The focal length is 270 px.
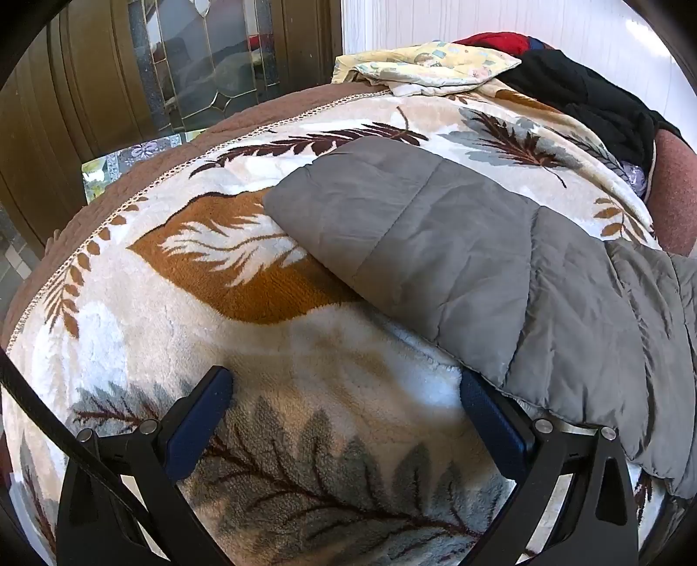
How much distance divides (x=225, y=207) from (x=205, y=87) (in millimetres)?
594

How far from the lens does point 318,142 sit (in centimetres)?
22.1

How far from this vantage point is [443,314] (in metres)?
0.10

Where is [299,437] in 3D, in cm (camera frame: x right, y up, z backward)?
(-1.8, -5.4, -8.8)

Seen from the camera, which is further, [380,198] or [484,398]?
[380,198]

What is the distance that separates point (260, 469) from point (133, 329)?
0.10 metres

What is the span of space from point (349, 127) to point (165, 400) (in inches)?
10.91

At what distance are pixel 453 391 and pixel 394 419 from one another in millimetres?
26

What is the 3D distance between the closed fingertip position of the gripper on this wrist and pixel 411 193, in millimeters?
94

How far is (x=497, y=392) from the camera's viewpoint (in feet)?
0.27

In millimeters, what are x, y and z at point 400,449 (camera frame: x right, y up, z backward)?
(20, -58, -85)

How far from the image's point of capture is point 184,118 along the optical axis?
457 millimetres

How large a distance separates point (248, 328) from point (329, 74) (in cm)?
88.0

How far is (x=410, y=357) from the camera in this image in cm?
10.4

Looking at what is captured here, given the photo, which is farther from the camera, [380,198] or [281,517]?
[380,198]

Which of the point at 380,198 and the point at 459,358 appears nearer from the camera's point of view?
the point at 459,358

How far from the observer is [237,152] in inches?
8.41

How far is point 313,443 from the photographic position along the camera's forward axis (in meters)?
0.09

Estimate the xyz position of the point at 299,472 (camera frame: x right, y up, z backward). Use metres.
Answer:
(-0.017, -0.066, -0.081)

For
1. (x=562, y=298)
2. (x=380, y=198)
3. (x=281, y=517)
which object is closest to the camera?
(x=281, y=517)

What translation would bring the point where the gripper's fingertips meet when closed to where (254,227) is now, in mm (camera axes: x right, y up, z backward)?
(-55, 73, -21)

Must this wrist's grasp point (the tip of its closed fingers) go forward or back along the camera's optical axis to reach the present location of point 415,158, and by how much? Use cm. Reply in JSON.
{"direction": "forward", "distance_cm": 3.2}

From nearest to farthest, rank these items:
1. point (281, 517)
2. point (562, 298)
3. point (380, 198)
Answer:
1. point (281, 517)
2. point (562, 298)
3. point (380, 198)

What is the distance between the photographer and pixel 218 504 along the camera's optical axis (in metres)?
0.07

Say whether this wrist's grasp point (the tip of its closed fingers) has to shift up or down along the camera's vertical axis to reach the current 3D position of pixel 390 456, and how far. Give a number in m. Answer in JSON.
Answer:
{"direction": "down", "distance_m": 0.025}

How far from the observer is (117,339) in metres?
0.10

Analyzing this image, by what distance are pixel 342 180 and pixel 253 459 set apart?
0.14m
